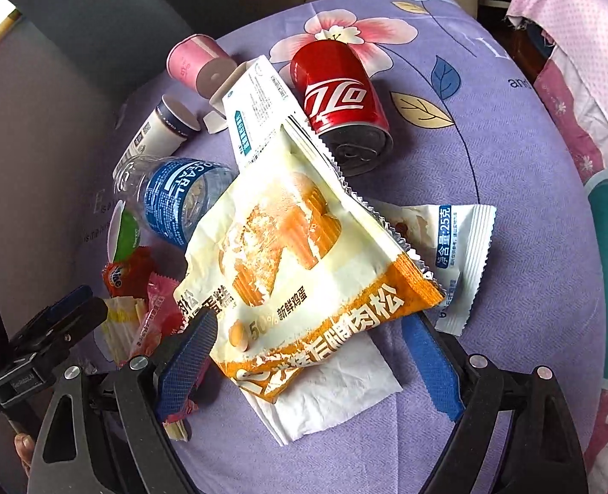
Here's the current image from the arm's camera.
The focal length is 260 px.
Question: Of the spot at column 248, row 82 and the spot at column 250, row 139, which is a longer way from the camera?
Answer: the spot at column 248, row 82

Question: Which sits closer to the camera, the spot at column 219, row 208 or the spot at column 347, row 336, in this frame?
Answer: the spot at column 347, row 336

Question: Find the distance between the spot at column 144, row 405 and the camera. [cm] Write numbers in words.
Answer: five centimetres

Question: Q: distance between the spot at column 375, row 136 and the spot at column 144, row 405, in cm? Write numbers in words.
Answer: sixteen centimetres

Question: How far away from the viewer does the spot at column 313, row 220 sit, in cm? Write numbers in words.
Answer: eleven centimetres

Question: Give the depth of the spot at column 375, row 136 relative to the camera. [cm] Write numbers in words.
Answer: fourteen centimetres

